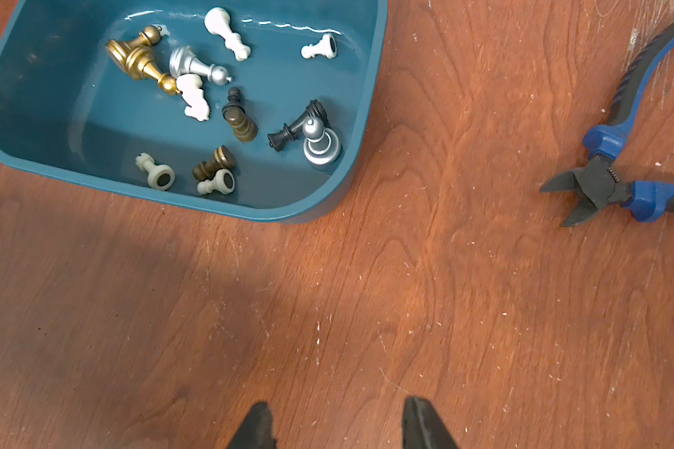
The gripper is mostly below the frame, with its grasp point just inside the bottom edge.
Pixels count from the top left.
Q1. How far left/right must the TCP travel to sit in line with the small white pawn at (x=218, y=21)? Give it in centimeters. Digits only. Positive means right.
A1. -9.7

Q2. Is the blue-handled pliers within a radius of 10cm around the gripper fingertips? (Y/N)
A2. N.

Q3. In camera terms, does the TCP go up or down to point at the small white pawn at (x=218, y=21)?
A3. up

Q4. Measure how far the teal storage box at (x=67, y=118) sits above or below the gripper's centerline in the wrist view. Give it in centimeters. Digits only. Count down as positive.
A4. -0.3

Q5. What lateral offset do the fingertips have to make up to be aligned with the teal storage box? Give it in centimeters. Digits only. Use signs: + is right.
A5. -21.3

